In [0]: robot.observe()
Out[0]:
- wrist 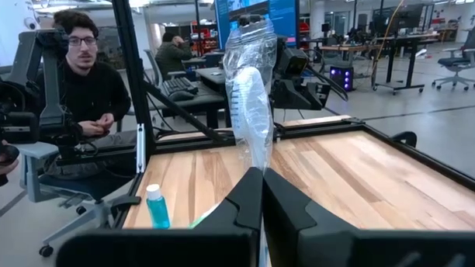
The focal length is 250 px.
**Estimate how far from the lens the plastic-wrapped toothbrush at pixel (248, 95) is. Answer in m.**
0.122 m

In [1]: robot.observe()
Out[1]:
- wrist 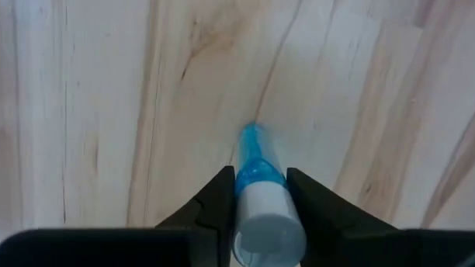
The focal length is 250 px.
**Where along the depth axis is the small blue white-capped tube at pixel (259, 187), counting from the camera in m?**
0.082 m

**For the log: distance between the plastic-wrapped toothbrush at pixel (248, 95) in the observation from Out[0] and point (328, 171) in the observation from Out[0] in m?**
0.584 m

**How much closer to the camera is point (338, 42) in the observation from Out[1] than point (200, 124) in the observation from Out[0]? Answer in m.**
0.662 m

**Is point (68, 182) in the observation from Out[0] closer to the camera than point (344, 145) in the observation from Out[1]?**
No

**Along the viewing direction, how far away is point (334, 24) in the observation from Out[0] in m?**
5.456 m

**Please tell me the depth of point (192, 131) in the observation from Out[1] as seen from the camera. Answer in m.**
0.156 m

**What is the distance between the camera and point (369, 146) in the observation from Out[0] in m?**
0.764 m

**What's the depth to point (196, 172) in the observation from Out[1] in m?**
0.163 m

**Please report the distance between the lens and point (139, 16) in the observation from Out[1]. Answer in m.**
0.141 m

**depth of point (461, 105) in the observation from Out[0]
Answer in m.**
3.967 m

